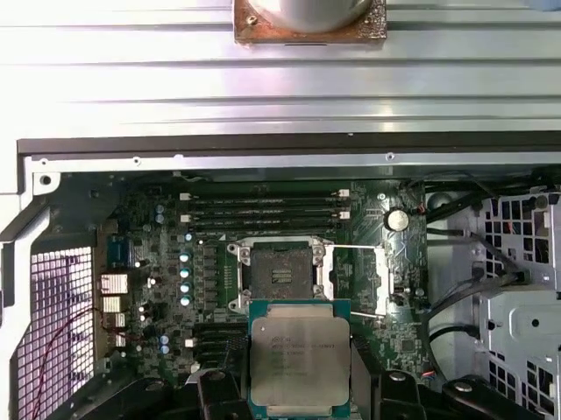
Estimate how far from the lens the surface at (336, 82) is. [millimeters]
roughly 363 millimeters
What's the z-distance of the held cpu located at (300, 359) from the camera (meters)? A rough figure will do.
roughly 0.15 meters
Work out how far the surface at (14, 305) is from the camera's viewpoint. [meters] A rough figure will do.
roughly 0.20 meters
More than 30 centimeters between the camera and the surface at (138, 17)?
yes
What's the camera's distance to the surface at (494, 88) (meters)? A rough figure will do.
roughly 0.36 meters
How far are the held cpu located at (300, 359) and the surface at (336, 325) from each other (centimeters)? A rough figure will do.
roughly 2 centimeters
